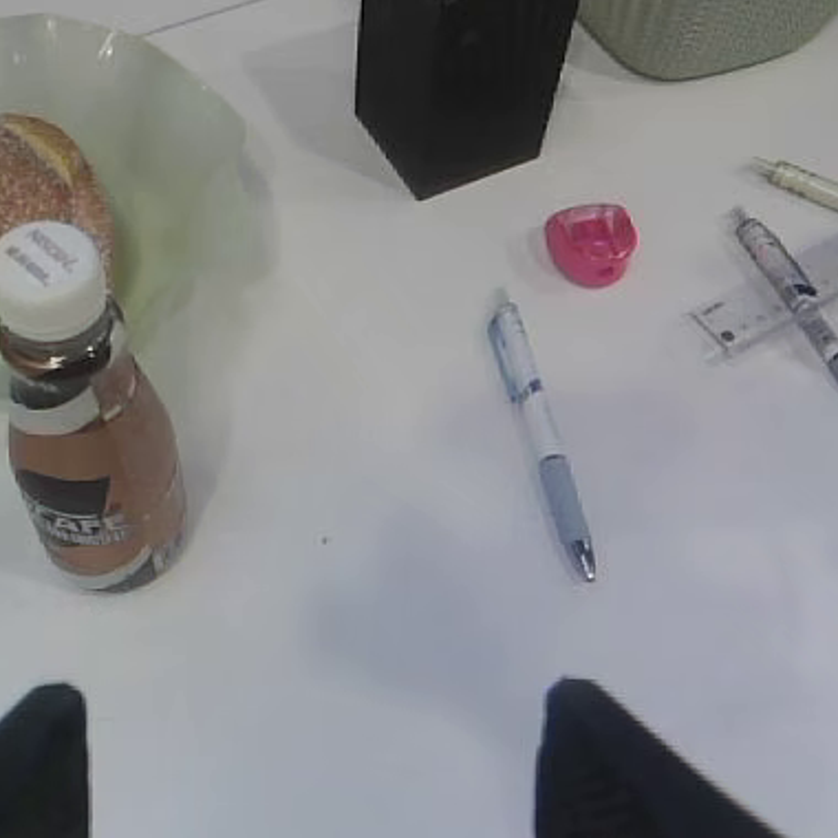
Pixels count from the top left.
Query: Any idea how wide the pink sharpener at x=592, y=239 is? Answer in cm. Answer in JSON.
Result: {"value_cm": 3.9}
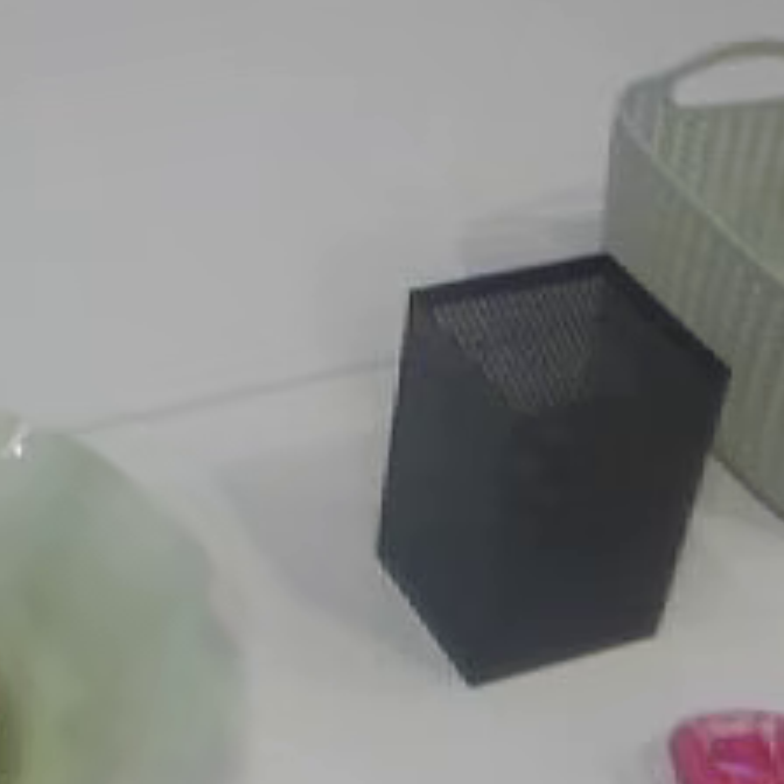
Query: Any idea how wide the pen holder at x=558, y=400 is? Answer in cm. Answer in JSON.
Result: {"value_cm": 9.6}
